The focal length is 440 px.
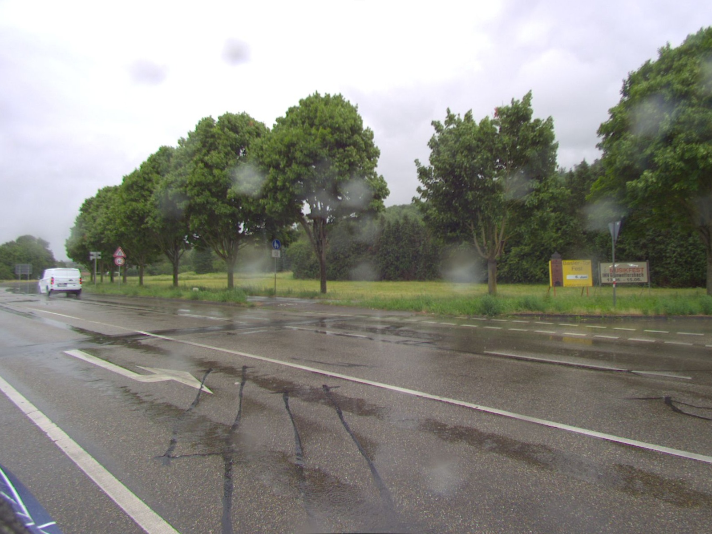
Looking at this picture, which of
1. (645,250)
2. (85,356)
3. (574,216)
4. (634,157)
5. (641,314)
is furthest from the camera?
(574,216)

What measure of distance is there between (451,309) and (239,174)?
17.9 m

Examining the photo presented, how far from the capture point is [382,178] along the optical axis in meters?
24.0

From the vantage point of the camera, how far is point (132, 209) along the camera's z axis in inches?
1378

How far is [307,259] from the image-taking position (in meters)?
74.7

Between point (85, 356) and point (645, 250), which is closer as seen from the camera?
point (85, 356)

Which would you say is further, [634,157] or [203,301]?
[203,301]

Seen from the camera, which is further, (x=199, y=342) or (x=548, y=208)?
(x=548, y=208)

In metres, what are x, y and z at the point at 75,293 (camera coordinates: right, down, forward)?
(-19.31, 1.81, 30.92)

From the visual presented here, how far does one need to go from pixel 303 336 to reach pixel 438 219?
39.6 ft

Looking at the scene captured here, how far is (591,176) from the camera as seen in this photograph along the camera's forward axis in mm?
43966

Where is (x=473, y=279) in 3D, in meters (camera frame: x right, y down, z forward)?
(13.27, 1.35, 49.85)

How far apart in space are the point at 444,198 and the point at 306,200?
6.92 metres

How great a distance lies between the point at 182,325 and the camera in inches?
499

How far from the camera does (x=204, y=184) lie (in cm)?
2739

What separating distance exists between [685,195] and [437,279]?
3431cm

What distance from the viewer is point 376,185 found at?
22741 millimetres

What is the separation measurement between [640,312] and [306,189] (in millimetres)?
14863

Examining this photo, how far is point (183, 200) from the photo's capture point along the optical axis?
2846 cm

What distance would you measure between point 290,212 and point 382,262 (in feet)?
123

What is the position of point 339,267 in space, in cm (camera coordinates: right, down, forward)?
(-246, 6, 6763)

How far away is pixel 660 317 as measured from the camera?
542 inches

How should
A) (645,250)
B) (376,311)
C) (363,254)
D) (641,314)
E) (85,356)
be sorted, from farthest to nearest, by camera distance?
(363,254), (645,250), (376,311), (641,314), (85,356)
